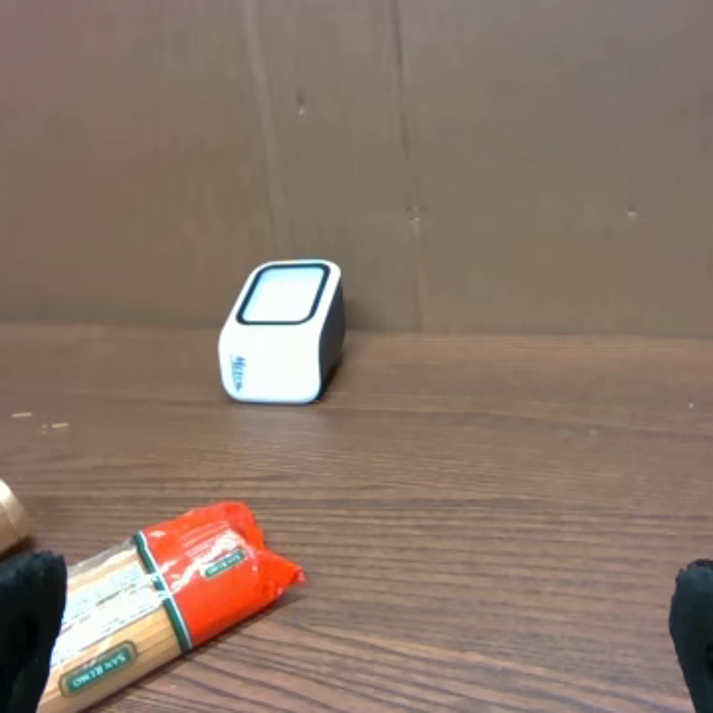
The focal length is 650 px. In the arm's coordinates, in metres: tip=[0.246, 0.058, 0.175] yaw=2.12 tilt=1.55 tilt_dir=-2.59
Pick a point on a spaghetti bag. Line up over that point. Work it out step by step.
Spaghetti bag: at (173, 585)
Where the gripper would land: below the image
Error right in the image ≈ -0.114 m
Error up in the image ≈ 0.165 m
Image right, in the arm's axes = (cos(yaw), sin(yaw)) = (cos(2.12), sin(2.12)) = (-0.522, 0.853)
Image up, in the arm's axes = (-sin(yaw), cos(yaw)) = (-0.853, -0.522)
Move = error right * image right + error up * image up = -0.114 * (-0.522, 0.853) + 0.165 * (-0.853, -0.522) = (-0.081, -0.183) m
Target = tip + move = (0.246, 0.058) + (-0.081, -0.183) = (0.165, -0.125) m
Distance to move = sqrt((-0.081)^2 + (-0.183)^2) = 0.200 m
Lined up to begin with (within 0.02 m)? 0.200 >= 0.02, so no
